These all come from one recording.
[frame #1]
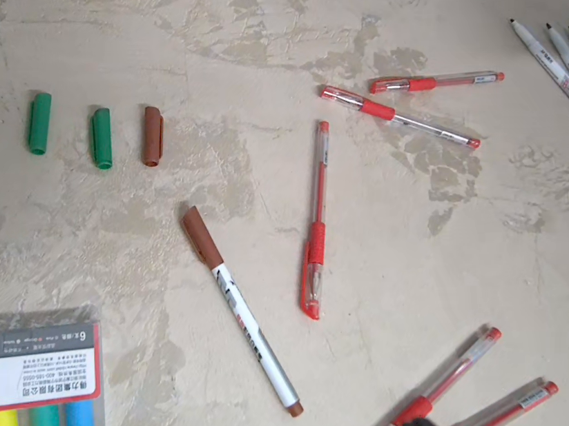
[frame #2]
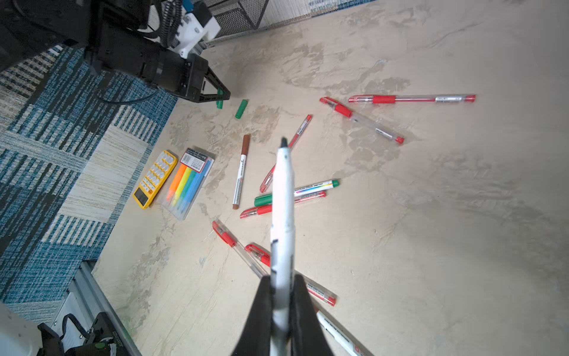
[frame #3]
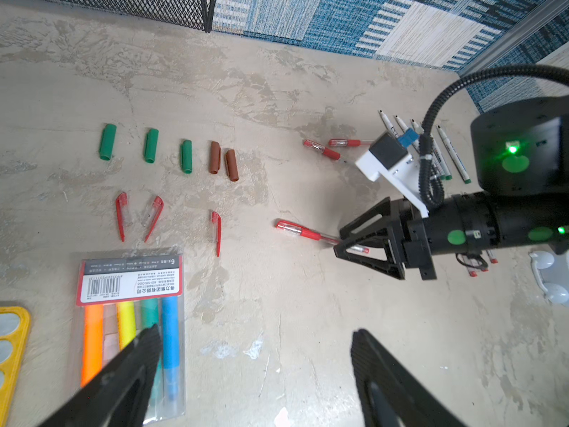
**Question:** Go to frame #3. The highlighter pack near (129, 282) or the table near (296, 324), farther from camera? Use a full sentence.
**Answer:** Of the highlighter pack near (129, 282) and the table near (296, 324), the more remote from the camera is the table.

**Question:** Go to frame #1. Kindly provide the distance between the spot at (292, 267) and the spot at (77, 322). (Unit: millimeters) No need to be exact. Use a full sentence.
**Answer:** Measured point to point, the spot at (292, 267) and the spot at (77, 322) are 151 mm apart.

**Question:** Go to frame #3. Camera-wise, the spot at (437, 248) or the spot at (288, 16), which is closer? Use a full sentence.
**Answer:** Depth-wise, of the spot at (437, 248) and the spot at (288, 16), the nearer is the spot at (437, 248).

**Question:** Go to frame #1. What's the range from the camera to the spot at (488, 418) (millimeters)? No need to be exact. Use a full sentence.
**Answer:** The spot at (488, 418) is at a depth of 364 mm.

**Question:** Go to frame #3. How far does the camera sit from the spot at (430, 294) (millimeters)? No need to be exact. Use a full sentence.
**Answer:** The spot at (430, 294) lies at roughly 399 mm from the camera.

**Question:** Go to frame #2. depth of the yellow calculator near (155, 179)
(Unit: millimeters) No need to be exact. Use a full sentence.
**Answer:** The z-distance from the camera to the yellow calculator near (155, 179) is 512 mm.

